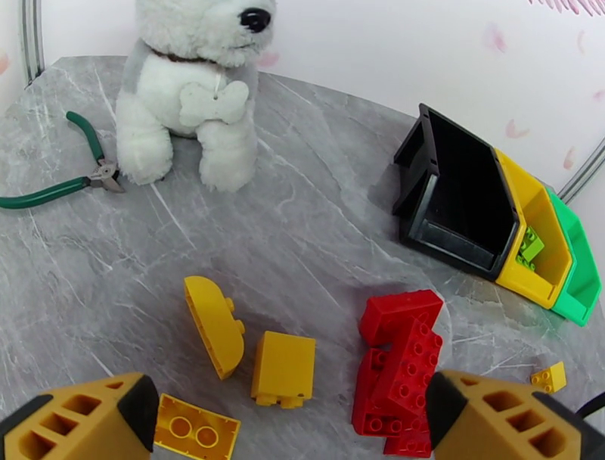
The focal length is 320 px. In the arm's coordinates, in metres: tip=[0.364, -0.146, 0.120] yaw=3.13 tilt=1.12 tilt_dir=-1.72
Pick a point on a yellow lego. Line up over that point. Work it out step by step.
Yellow lego: at (221, 333)
Where the gripper would land: (247, 413)
Offset right in the image ~ -0.022 m
Offset up in the image ~ 0.044 m
Image right, in the arm's axes = (cos(yaw), sin(yaw)) = (cos(3.13), sin(3.13)) = (-1.000, 0.012)
Image up, in the arm's axes = (-sin(yaw), cos(yaw)) = (-0.012, -1.000)
Move = offset right * image right + offset up * image up = -0.022 * (-1.000, 0.012) + 0.044 * (-0.012, -1.000) = (0.021, -0.044) m
New position = tip + move = (0.364, -0.146) + (0.021, -0.044) = (0.385, -0.190) m
Distance to move = sqrt(0.021**2 + (-0.044)**2) = 0.049 m
Lined up before the move (within 0.02 m)? 0.049 >= 0.02, so no
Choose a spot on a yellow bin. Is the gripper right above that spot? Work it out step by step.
Yellow bin: at (541, 284)
Where the gripper would land: (247, 413)
Offset right in the image ~ 0.316 m
Offset up in the image ~ 0.102 m
Image right, in the arm's axes = (cos(yaw), sin(yaw)) = (cos(3.13), sin(3.13)) = (-1.000, 0.012)
Image up, in the arm's axes = (-sin(yaw), cos(yaw)) = (-0.012, -1.000)
Move = offset right * image right + offset up * image up = 0.316 * (-1.000, 0.012) + 0.102 * (-0.012, -1.000) = (-0.317, -0.098) m
New position = tip + move = (0.364, -0.146) + (-0.317, -0.098) = (0.047, -0.244) m
Distance to move = sqrt((-0.317)**2 + (-0.098)**2) = 0.332 m
Lined up (within 0.02 m)? 0.332 >= 0.02, so no
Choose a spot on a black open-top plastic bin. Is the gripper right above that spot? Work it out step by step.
Black open-top plastic bin: at (454, 209)
Where the gripper would land: (247, 413)
Offset right in the image ~ 0.238 m
Offset up in the image ~ 0.222 m
Image right, in the arm's axes = (cos(yaw), sin(yaw)) = (cos(3.13), sin(3.13)) = (-1.000, 0.012)
Image up, in the arm's axes = (-sin(yaw), cos(yaw)) = (-0.012, -1.000)
Move = offset right * image right + offset up * image up = 0.238 * (-1.000, 0.012) + 0.222 * (-0.012, -1.000) = (-0.241, -0.219) m
New position = tip + move = (0.364, -0.146) + (-0.241, -0.219) = (0.123, -0.365) m
Distance to move = sqrt((-0.241)**2 + (-0.219)**2) = 0.326 m
Lined up (within 0.02 m)? 0.326 >= 0.02, so no
